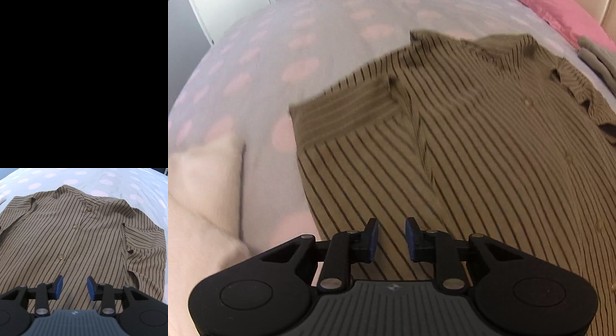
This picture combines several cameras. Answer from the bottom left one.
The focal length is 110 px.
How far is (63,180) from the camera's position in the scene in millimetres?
475

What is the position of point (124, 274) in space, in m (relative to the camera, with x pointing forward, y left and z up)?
(0.240, -0.091, -0.051)

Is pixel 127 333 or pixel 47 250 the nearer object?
pixel 127 333

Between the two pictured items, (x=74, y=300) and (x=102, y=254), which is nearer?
(x=74, y=300)

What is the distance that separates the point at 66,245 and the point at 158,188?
0.690 metres

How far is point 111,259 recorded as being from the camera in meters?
0.255

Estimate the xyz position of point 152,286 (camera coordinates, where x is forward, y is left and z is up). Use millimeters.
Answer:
(213, -157, -78)

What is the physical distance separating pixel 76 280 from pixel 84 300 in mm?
44

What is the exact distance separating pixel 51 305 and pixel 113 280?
138 mm

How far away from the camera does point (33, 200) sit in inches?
13.81

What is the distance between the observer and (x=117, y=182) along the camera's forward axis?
19.15 inches

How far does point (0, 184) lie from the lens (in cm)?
53.2

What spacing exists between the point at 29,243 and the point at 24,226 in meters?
0.074

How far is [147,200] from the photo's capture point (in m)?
0.419

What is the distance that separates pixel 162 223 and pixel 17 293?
469 millimetres

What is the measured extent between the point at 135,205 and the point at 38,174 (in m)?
0.603

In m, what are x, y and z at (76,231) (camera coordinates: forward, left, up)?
(0.293, 0.018, 0.055)

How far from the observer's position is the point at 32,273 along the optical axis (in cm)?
23.0

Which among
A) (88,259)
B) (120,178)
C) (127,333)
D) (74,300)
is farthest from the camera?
(120,178)

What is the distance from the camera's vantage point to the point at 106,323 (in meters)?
0.045

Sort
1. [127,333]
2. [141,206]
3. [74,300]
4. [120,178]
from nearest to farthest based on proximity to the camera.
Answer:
1. [127,333]
2. [74,300]
3. [141,206]
4. [120,178]

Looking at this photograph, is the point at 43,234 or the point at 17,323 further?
the point at 43,234

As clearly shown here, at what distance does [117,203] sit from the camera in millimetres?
311
